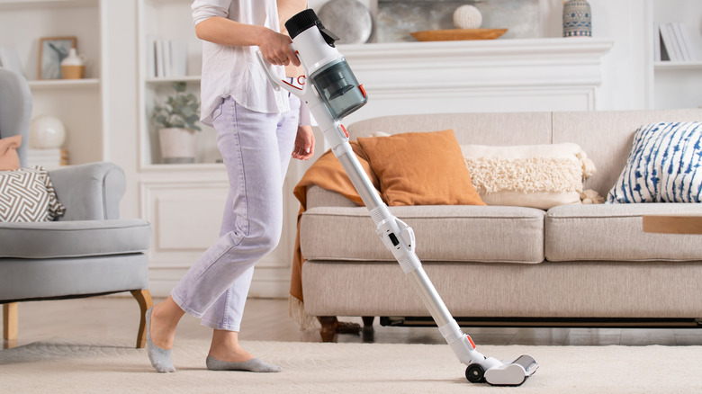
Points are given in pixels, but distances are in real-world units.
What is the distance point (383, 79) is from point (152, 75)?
1.28 m

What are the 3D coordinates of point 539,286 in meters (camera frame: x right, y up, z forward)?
(0.55, -0.26, 2.11)

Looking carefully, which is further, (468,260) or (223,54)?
(468,260)

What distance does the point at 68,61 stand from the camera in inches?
155

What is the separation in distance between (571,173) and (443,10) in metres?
1.43

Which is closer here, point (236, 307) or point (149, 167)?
point (236, 307)

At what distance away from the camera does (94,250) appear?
2016 mm

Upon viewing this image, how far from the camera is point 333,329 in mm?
2303

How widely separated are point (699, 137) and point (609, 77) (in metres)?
1.22

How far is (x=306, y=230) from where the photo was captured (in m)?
2.24

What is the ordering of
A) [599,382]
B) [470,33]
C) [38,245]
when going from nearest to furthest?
[599,382] < [38,245] < [470,33]

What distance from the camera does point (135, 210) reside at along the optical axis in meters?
3.82

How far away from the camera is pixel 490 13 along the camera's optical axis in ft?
11.8

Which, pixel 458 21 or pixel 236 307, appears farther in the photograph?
pixel 458 21

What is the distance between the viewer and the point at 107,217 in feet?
7.56

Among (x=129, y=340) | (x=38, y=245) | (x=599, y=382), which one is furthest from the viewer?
(x=129, y=340)

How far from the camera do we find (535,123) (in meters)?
2.83

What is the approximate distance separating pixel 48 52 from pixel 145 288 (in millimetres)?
2473

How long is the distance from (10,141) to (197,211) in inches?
55.5

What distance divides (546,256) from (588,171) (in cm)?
66

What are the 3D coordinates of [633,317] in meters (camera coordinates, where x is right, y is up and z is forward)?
(0.83, -0.35, 2.10)

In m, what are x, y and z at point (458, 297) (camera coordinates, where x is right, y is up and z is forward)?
(0.32, -0.30, 2.14)

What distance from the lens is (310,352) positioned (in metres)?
1.96
